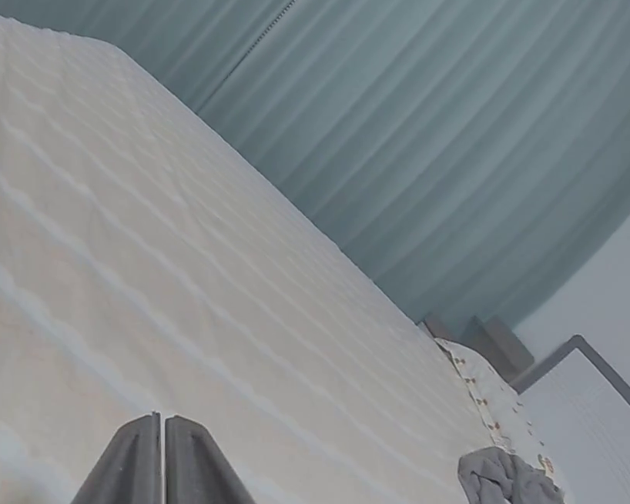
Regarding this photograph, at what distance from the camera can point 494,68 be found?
147.5 cm

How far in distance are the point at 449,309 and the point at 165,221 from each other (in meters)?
1.633

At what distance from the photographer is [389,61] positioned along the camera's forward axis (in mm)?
1418

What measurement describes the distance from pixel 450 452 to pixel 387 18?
4.399ft

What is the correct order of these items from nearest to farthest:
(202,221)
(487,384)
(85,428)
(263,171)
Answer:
(85,428) < (202,221) < (487,384) < (263,171)

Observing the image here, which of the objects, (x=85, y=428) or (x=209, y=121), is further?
(x=209, y=121)

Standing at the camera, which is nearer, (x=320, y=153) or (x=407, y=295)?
(x=320, y=153)

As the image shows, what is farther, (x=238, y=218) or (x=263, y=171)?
(x=263, y=171)

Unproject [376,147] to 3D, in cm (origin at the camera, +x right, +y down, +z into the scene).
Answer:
(24.2, -38.2, 152.3)

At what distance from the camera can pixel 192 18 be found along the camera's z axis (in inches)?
49.08

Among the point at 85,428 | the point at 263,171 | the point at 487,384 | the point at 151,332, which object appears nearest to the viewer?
the point at 85,428

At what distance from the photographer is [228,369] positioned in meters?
0.316

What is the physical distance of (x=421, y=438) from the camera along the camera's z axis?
61.2cm

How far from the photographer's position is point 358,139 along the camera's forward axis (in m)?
1.503

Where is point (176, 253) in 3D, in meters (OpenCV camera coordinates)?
(-0.133, 0.003, 0.376)

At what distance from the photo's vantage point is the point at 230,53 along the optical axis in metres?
1.317

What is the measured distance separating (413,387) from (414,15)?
4.102 feet

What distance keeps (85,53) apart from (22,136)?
21.33 inches

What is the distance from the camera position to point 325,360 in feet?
1.660

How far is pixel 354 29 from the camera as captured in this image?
135.8cm

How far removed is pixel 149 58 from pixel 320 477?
143.3 centimetres

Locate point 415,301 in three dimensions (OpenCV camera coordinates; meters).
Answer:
(0.432, 0.208, 1.784)

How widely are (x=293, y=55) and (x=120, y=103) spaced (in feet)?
3.030
